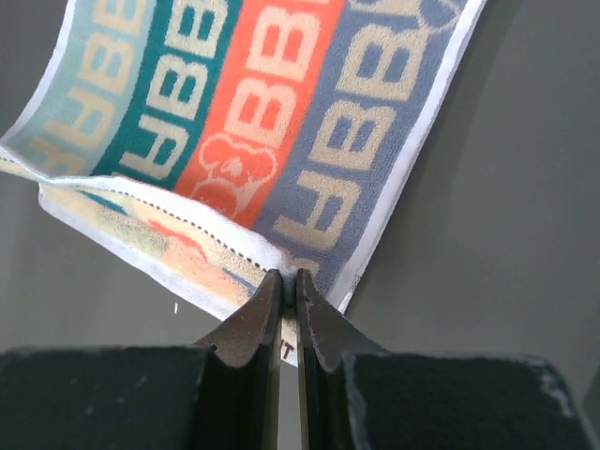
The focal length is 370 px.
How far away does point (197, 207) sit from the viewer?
0.556 feet

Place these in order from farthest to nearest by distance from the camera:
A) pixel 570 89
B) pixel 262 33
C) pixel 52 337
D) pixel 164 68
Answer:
pixel 52 337 → pixel 164 68 → pixel 262 33 → pixel 570 89

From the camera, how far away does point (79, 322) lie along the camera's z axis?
0.29 meters

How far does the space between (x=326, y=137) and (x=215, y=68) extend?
8.5 cm

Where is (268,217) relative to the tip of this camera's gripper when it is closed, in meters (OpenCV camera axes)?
(-0.014, -0.027, 0.062)

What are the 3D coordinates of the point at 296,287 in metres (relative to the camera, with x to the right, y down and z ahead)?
(-0.001, 0.020, 0.125)

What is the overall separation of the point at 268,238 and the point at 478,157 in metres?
0.12

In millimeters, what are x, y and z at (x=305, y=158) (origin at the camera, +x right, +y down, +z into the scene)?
(3, -39, 205)

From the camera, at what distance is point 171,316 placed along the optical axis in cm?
25.5

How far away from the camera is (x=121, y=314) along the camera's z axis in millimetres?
271

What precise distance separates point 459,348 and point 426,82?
0.14m

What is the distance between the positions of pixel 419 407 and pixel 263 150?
0.639 ft

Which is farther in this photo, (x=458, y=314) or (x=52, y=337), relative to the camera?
(x=52, y=337)

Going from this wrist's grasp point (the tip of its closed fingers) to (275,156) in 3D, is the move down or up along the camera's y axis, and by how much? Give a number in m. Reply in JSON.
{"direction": "up", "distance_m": 0.061}

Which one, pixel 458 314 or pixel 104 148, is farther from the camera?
pixel 104 148

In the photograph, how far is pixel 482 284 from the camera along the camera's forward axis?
185 millimetres

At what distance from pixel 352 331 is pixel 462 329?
129mm

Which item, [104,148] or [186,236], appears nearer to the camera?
[186,236]

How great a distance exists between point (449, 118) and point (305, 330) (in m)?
0.15

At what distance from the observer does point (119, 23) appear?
9.68 inches

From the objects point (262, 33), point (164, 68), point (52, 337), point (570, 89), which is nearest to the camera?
point (570, 89)

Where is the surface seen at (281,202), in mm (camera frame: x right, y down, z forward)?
(-10, -14, 209)

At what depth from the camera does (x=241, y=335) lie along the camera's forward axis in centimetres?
8.4

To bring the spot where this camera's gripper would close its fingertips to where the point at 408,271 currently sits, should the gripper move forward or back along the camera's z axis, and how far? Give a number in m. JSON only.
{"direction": "forward", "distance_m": 0.049}

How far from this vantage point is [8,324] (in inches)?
12.53

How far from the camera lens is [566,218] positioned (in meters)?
0.17

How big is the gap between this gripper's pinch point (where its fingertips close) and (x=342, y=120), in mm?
95
